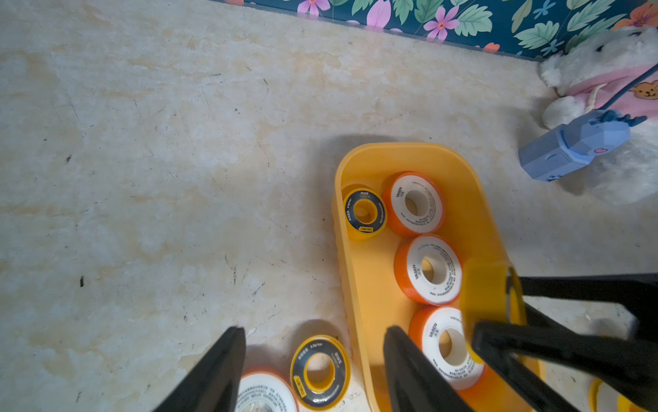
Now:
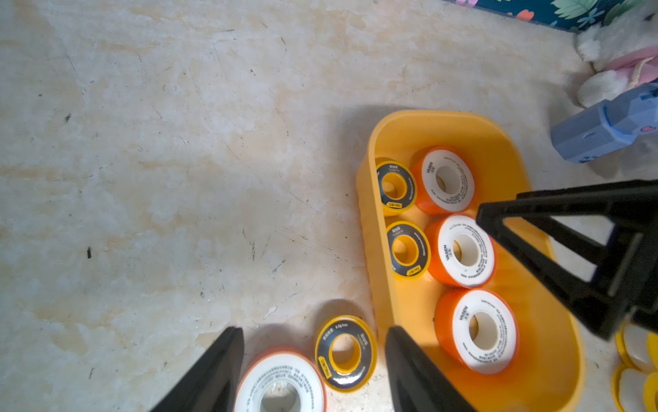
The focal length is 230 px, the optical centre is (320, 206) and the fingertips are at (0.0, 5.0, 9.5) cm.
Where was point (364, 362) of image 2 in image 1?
[338, 381]
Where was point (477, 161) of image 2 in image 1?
[444, 185]
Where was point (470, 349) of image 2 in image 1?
[440, 365]
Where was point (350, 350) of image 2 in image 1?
[326, 369]
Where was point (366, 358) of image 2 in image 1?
[340, 376]
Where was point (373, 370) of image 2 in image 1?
[346, 388]
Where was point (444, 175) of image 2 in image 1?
[414, 198]
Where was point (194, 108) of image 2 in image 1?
[183, 145]
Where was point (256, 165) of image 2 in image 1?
[239, 195]
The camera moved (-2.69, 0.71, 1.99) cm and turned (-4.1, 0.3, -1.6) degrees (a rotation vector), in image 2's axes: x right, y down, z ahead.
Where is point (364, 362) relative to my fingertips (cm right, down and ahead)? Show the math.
Match in image 1: (338, 381)
Lens distortion: small
Without the rotation = (338, 381) rotated by (4.1, -0.3, 1.6) degrees = (332, 357)
Shift in x = 332 - 364 = -32 px
Pixels from centre = 332 - 320 = 12 px
Depth = (focal length * move right - pixels from centre * move ahead) / shift = (230 * (-2.69) - 12 * 1.99) / (-32) = (-618.7 - 23.88) / (-32) = -642.58 / (-32) = 20.1 cm
Right of the camera: about 3.9 cm
Down from the camera: about 12.8 cm
Offset = (right, down, depth) - fingertips = (3.9, 12.8, 20.1) - (0.0, 5.0, 9.5) = (3.9, 7.8, 10.6) cm
Between the fingers? no
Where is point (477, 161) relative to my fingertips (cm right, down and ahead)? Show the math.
Match in image 1: (444, 185)
Lens distortion: small
Without the rotation = (444, 185) rotated by (4.1, -0.3, 1.6) degrees = (444, 172)
Shift in x = 444 - 477 = -33 px
Pixels from centre = 444 - 320 = 124 px
Depth = (focal length * move right - pixels from centre * move ahead) / shift = (230 * (-2.69) - 124 * 1.99) / (-33) = (-618.7 - 246.76) / (-33) = -865.46 / (-33) = 26.2 cm
Right of the camera: about 18.0 cm
Down from the camera: about -4.7 cm
Offset = (right, down, depth) - fingertips = (18.0, -4.7, 26.2) - (0.0, 5.0, 9.5) = (18.0, -9.7, 16.7) cm
Between the fingers? no
